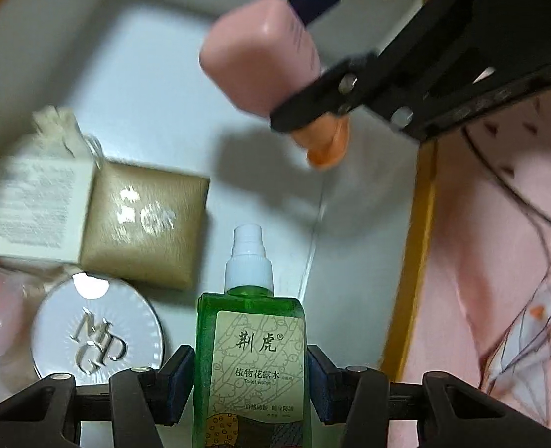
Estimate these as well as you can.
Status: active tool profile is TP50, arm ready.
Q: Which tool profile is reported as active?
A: The active tool profile is TP50.
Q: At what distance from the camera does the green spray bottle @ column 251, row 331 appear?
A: 136 millimetres.
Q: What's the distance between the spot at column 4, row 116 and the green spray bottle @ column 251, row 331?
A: 182 millimetres.
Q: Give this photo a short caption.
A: Gripper above assorted toiletries
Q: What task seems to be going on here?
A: A gripper seems to be picking up or putting away small toiletry items in a white container or tray.
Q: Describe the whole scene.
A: A black gripper reaches over a white surface holding a green bottle with a pale label, a gold-coloured box and a round white lid with black lettering. A pink and orange item is by another black gripper part near the top. Pink patterned fabric lies to the right, beyond a yellowish edge.
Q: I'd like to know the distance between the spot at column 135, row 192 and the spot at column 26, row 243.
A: 60 millimetres.
